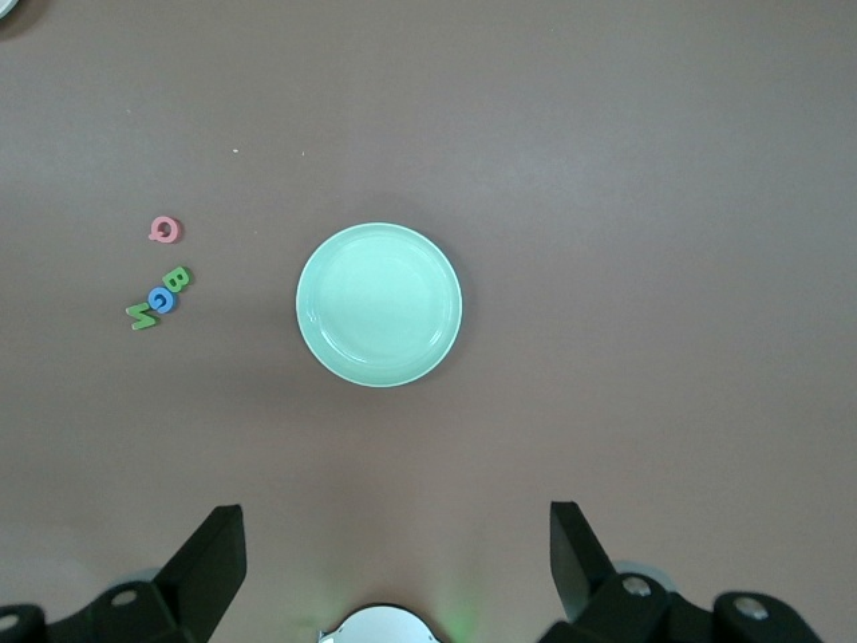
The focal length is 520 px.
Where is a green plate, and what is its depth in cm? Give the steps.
Location: (379, 291)
Opposite edges: (321, 247), (437, 363)
Size in the image = √((437 − 321)² + (363 − 247)²) = 164 px
Real size ≈ 19.7 cm
Depth = focal length × real size ÷ size in the image = 520 × 19.7 ÷ 164 = 62.5 cm
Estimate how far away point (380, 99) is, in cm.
60.2
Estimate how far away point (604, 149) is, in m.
0.60
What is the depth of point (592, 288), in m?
0.63
